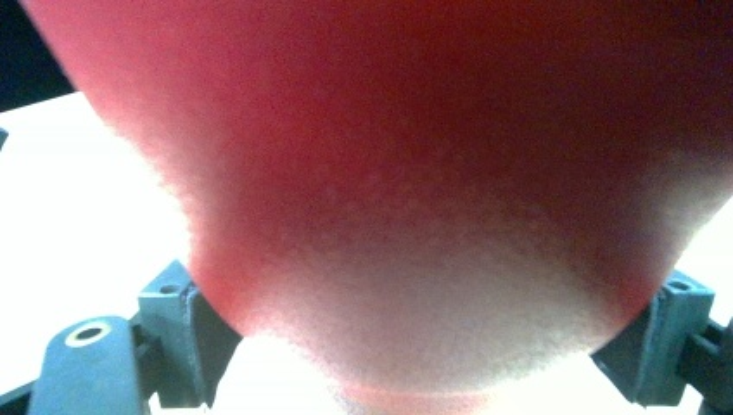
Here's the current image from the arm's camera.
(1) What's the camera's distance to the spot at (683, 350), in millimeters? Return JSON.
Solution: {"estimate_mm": 68}
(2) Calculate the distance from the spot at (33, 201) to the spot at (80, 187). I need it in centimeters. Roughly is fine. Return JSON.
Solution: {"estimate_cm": 3}
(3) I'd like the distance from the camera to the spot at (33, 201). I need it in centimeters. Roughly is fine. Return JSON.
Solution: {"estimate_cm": 30}
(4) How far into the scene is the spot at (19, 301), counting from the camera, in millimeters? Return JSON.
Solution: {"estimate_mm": 218}
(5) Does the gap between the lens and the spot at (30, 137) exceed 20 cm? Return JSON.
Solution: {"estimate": true}
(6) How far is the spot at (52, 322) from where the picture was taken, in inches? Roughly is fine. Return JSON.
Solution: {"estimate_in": 8}
